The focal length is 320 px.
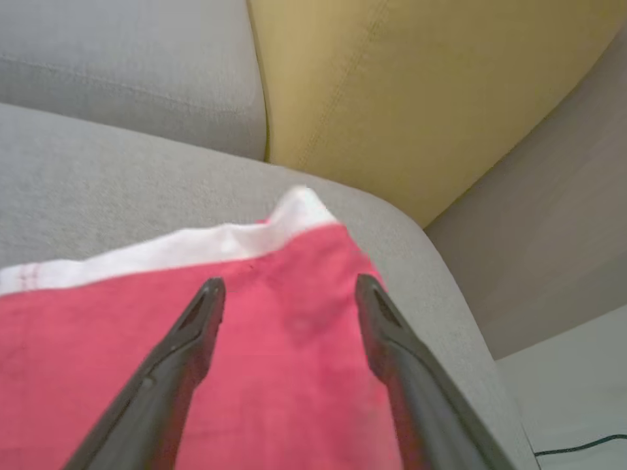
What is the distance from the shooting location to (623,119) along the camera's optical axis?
39.3 centimetres

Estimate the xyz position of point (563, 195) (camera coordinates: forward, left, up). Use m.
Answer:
(0.439, -0.318, 0.050)

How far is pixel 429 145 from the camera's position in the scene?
0.434 m

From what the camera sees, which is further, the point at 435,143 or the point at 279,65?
the point at 279,65

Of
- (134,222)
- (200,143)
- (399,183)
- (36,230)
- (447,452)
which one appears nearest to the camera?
(447,452)

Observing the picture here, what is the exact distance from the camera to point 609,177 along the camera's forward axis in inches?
15.70

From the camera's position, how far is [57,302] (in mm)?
149

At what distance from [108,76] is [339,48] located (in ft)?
0.849

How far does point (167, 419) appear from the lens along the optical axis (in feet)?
0.204

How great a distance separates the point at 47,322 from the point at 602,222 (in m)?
0.539

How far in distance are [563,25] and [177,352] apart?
47.1 centimetres

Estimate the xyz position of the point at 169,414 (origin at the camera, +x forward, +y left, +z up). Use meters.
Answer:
(0.063, 0.031, -0.038)

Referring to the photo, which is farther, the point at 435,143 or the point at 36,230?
the point at 435,143

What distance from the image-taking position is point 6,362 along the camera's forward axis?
4.89 inches

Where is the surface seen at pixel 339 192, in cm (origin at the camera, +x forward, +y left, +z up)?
(36.9, -2.8, 4.7)

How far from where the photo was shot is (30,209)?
6.94 inches

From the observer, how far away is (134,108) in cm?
36.5

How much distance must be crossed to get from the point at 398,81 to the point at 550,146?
24.2 centimetres

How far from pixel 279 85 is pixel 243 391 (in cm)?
43.6

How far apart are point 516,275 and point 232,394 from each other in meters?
0.458

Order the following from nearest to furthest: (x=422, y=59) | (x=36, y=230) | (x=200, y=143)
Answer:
1. (x=36, y=230)
2. (x=422, y=59)
3. (x=200, y=143)

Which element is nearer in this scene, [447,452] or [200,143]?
[447,452]

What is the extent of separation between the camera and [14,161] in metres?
0.196
